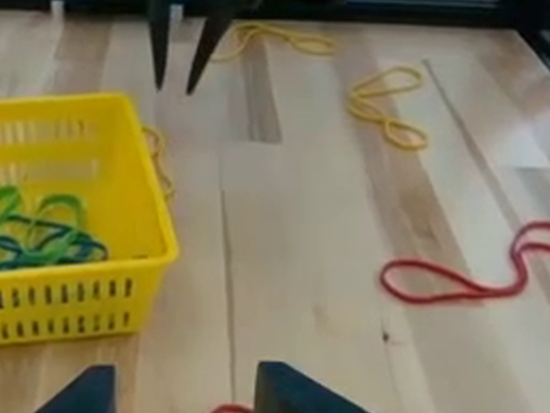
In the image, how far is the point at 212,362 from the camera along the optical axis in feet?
1.06

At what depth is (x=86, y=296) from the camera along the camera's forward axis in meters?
0.29

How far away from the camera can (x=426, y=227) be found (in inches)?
17.20

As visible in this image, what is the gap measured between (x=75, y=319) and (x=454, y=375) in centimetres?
17.9

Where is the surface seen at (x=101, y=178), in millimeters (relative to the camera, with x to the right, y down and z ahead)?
(-104, -17, 408)

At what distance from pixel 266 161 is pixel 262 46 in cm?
18.5

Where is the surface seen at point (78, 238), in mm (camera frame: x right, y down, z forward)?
(-107, 17, 367)

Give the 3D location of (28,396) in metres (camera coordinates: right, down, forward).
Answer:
(-0.109, 0.084, 0.289)

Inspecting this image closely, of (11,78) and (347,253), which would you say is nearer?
(347,253)

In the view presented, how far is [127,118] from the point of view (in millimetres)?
380

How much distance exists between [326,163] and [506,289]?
0.14 m

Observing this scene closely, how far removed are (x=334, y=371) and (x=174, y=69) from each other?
0.32 m

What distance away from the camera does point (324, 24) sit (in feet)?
2.22

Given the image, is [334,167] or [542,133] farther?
[542,133]

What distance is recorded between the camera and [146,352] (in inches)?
12.68

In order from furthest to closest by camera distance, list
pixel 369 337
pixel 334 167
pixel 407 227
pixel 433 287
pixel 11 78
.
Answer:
pixel 11 78 > pixel 334 167 > pixel 407 227 > pixel 433 287 > pixel 369 337

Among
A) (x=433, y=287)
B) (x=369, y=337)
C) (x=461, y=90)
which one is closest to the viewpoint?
(x=369, y=337)

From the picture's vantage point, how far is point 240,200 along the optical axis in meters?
0.43

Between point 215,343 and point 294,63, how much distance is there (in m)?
0.33

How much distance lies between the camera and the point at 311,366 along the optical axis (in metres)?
0.33

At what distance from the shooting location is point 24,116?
1.261ft

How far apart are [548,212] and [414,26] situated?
0.932ft

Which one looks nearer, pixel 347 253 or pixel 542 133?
pixel 347 253
